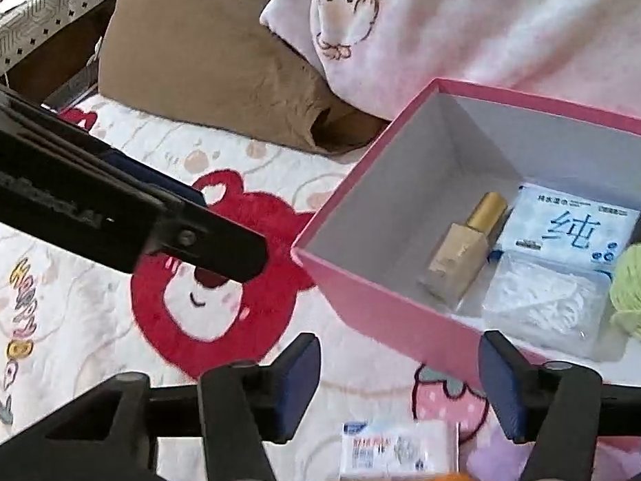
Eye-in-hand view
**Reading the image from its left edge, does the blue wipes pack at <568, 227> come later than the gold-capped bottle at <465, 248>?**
Yes.

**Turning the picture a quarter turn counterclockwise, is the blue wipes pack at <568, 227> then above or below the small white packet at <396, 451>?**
Above.

